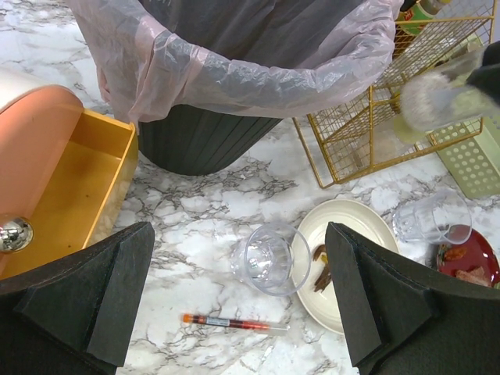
Measured left/right from the fingertips, the pen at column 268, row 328 sits 28 millimeters to the right.
Distance from the claw tips to the cream plate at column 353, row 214 is estimated at 388 millimeters.
Along the gripper's pointing direction, the pen lies ahead of the fingertips by 41 millimeters.
